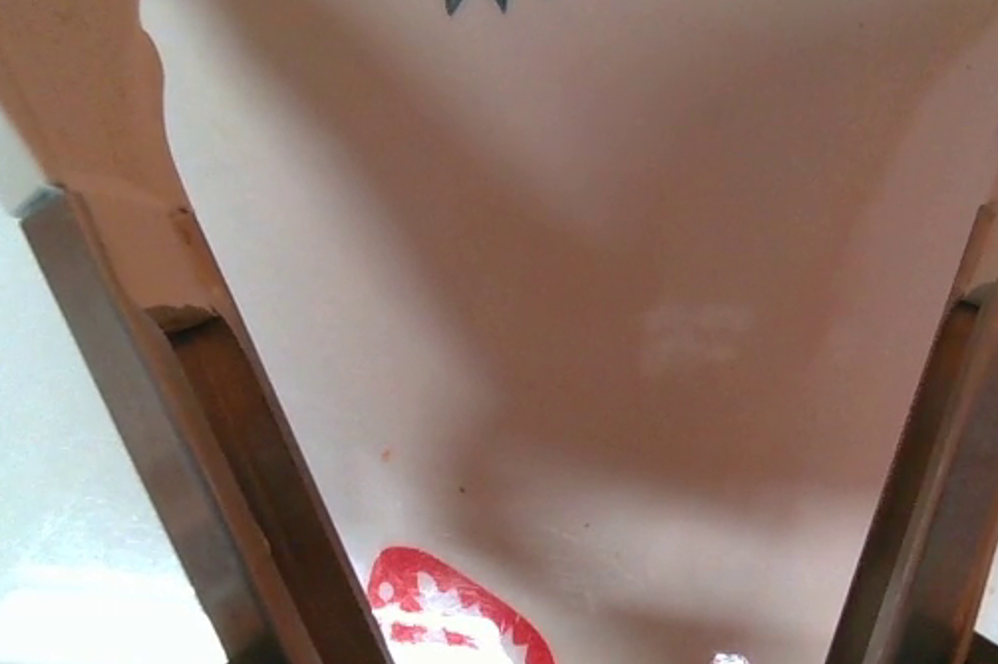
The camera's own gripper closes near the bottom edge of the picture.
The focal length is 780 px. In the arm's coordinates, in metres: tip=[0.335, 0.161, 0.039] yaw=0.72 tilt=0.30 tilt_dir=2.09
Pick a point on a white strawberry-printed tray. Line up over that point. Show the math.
White strawberry-printed tray: pixel (587, 207)
Going straight down, the gripper lands at: (601, 578)
Error right in the image ≈ -0.001 m
Error up in the image ≈ 0.057 m
Image right, in the arm's axes = (cos(yaw), sin(yaw)) = (cos(0.72), sin(0.72)) = (0.752, 0.659)
Image up, in the arm's axes = (-sin(yaw), cos(yaw)) = (-0.659, 0.752)
Move = error right × image right + error up × image up = -0.001 × (0.752, 0.659) + 0.057 × (-0.659, 0.752) = (-0.038, 0.042) m
Target = tip + move = (0.335, 0.161) + (-0.038, 0.042) = (0.297, 0.203) m
Length of the move = √((-0.038)² + 0.042²) = 0.057 m
Already lined up (within 0.02 m)? 0.057 ≥ 0.02, so no
